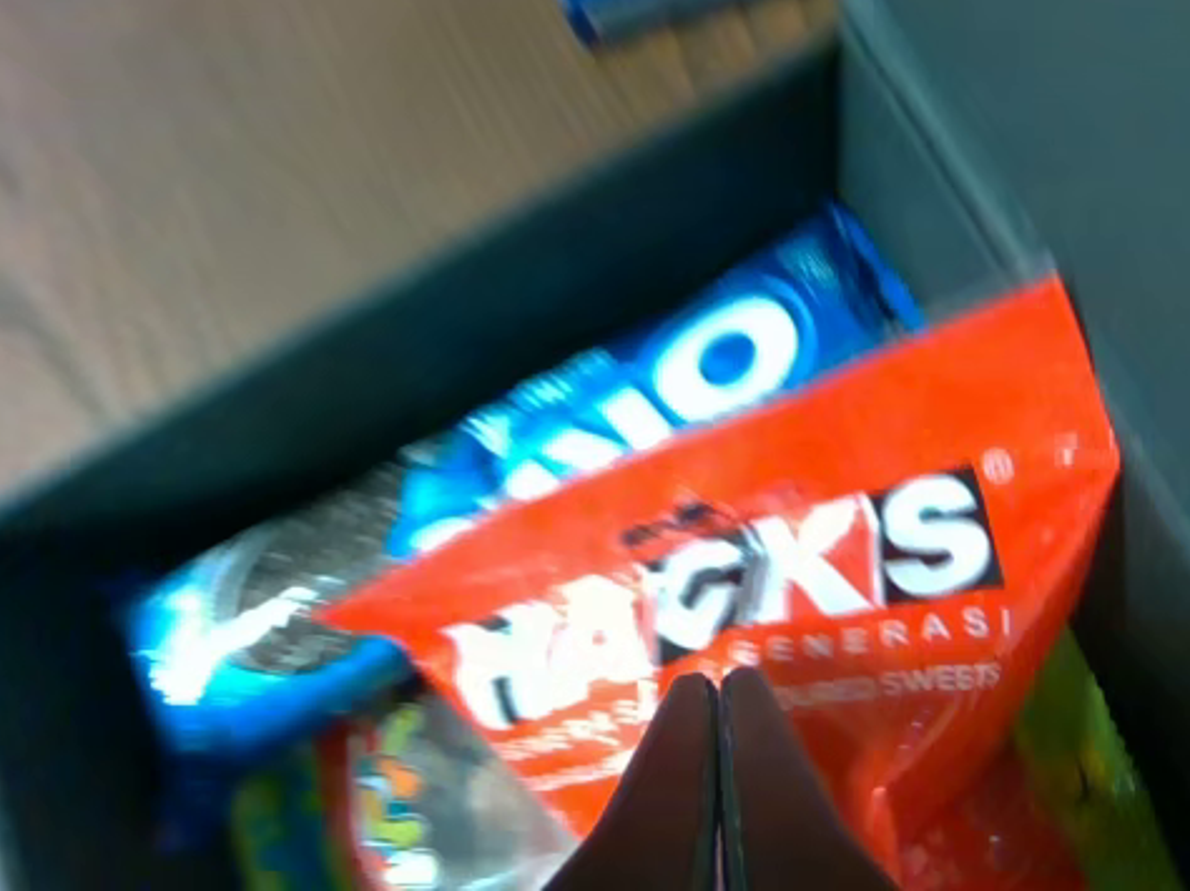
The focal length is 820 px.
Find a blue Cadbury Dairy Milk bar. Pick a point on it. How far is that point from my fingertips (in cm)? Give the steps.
Where the fingertips would meet: at (703, 734), depth ≈ 9.5 cm
Blue Cadbury Dairy Milk bar: at (252, 673), depth ≈ 15.0 cm
Forward = object depth - fingertip depth = 15.0 - 9.5 = 5.5 cm
Right of the fingertips ≈ -8.4 cm
Down from the fingertips ≈ 1.0 cm
Distance = √(forward² + right² + down²) = √(5.5² + (-8.4)² + 1.0²) = 10.1 cm
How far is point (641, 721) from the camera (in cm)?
11.6
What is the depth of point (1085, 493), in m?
0.107
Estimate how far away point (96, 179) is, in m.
0.243
